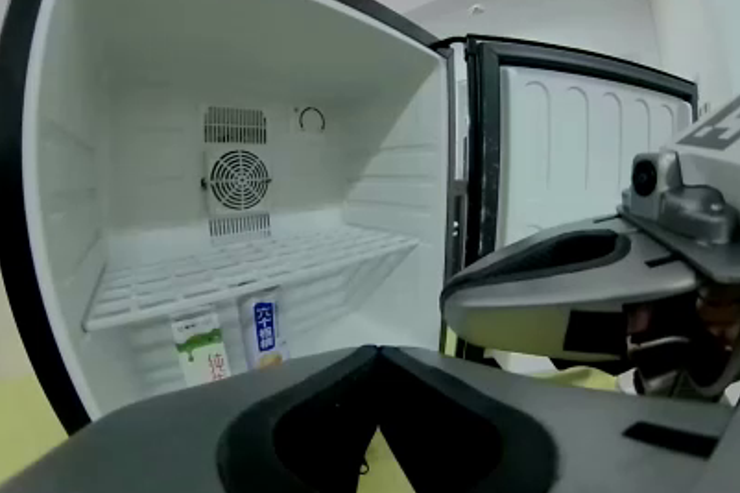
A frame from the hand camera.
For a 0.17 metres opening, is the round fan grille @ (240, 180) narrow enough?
yes
